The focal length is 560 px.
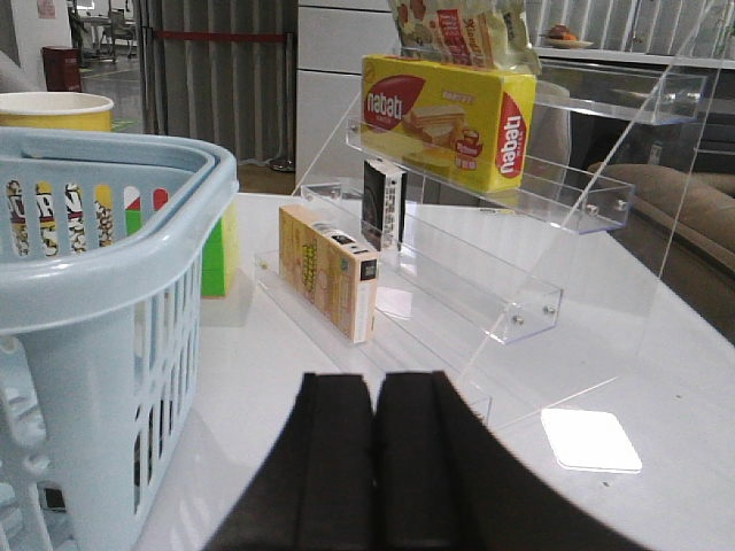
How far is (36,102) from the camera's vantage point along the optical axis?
56.2 centimetres

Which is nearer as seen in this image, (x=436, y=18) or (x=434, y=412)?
(x=434, y=412)

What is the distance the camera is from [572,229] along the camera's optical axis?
380mm

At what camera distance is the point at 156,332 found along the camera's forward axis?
0.883 ft

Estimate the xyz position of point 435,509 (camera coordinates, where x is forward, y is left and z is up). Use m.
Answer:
(0.077, -0.010, -0.033)

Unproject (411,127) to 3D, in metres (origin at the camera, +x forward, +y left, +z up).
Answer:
(0.522, -0.044, 0.124)

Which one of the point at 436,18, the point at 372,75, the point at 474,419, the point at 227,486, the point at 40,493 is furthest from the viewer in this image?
the point at 372,75

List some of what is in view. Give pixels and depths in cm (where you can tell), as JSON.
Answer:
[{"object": "yellow nabati box", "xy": [448, 110], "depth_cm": 47.7}, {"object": "clear stepped shelf", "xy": [495, 196]}]

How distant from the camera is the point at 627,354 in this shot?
52.1cm

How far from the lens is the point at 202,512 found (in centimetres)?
32.7

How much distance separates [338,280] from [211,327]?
127mm

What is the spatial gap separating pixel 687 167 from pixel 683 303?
10.29 inches

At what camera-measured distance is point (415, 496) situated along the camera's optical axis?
7.9 cm

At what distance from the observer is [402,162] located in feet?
1.784

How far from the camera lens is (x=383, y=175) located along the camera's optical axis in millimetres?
487

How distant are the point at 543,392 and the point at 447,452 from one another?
401mm
